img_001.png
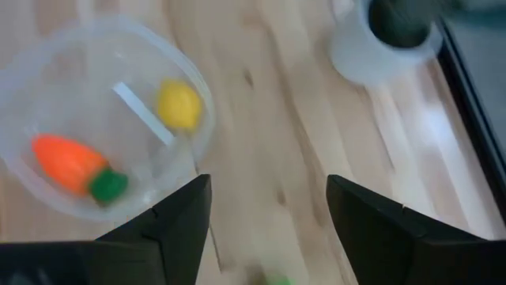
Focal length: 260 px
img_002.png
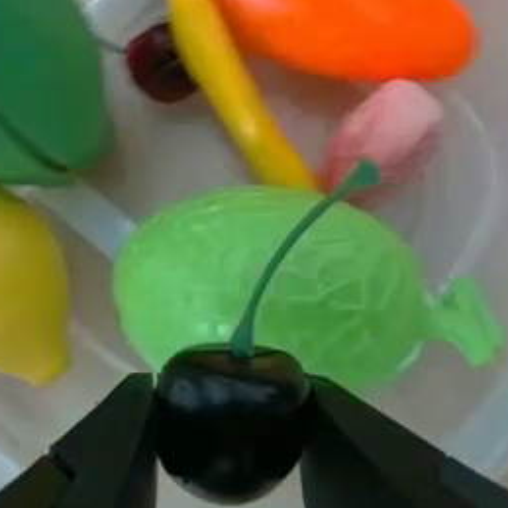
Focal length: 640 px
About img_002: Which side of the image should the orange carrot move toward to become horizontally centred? Left.
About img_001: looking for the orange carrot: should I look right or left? Left.
